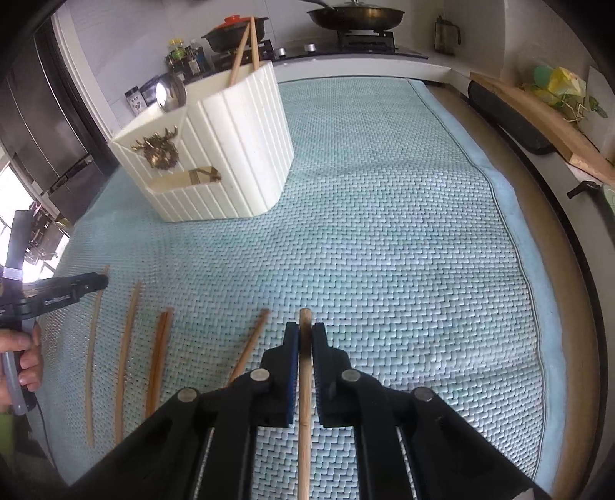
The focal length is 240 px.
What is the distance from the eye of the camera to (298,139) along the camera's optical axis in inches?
11.63

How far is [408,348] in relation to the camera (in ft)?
0.466

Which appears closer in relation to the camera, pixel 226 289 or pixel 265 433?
pixel 265 433

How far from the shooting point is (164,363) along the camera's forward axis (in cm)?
16.0

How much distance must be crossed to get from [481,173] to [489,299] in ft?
0.566

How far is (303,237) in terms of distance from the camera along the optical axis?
20.3cm

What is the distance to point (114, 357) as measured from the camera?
171mm

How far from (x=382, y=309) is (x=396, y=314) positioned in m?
0.011

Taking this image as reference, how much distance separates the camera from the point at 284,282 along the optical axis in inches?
7.24

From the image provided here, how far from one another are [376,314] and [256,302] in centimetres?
9.0

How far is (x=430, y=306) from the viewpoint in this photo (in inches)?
6.04

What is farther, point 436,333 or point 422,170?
point 422,170

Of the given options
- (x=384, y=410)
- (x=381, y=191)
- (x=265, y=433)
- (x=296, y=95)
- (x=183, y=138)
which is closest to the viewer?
(x=384, y=410)

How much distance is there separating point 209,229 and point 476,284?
0.254m

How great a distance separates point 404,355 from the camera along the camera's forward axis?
0.460 ft

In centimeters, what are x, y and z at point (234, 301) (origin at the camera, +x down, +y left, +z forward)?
(2.8, 5.5, 18.2)

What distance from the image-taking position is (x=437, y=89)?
37.0cm

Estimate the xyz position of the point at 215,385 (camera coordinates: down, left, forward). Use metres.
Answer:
(0.087, 0.064, 0.148)

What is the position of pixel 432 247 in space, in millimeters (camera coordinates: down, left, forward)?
(-15, -108, 176)

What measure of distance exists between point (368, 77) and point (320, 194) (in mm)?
460

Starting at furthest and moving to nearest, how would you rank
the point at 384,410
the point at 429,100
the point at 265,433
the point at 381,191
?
the point at 429,100, the point at 381,191, the point at 265,433, the point at 384,410

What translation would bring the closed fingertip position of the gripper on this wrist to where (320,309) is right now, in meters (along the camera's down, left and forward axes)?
(-0.006, -0.011, 0.038)

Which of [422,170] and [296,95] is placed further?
[296,95]

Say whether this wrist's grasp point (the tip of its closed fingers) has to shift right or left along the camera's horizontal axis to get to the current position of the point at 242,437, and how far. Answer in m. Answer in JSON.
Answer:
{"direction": "left", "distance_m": 0.017}

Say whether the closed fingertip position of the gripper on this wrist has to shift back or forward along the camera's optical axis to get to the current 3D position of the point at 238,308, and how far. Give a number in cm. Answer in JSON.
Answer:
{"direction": "forward", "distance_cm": 4.9}

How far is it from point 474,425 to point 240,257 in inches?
9.16

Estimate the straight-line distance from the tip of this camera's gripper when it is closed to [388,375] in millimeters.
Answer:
65
